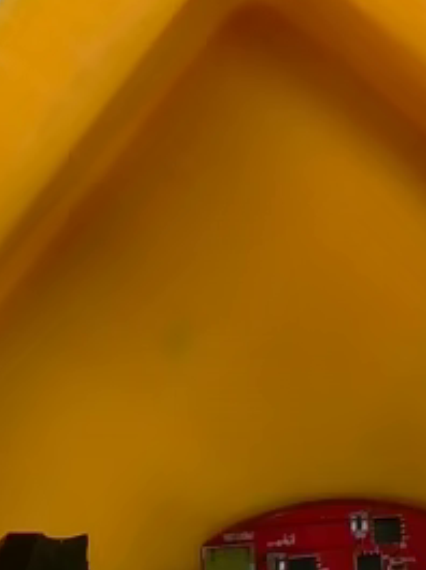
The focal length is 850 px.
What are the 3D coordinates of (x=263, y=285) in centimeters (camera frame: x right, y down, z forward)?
(1.0, 0.0, 17.1)

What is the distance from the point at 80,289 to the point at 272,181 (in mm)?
44

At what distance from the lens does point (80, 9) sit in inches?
3.67

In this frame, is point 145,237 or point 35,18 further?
point 145,237

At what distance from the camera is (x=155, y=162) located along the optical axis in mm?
165

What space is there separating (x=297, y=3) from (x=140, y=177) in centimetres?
5.1

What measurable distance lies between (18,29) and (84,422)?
10.5 cm

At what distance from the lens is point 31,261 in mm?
171

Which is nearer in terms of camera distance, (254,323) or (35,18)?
(35,18)

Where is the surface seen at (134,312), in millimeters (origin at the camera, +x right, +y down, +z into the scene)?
(-16, 5, 174)

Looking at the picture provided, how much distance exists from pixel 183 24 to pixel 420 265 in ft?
0.28

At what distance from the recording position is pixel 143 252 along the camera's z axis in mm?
170

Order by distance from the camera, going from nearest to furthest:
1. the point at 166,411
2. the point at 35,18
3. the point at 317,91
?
the point at 35,18 → the point at 317,91 → the point at 166,411

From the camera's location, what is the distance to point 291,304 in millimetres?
172

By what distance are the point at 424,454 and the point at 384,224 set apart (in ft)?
0.17

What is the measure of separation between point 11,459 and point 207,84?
88 mm

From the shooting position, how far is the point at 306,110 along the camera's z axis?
6.32 inches

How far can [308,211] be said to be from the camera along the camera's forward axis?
0.17 m

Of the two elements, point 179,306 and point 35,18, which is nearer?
point 35,18

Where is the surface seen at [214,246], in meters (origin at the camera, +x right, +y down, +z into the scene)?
(0.000, -0.008, 0.169)

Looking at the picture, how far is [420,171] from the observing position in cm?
16.3

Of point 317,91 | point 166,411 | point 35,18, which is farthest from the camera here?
point 166,411

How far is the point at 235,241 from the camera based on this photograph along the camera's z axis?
0.17 meters
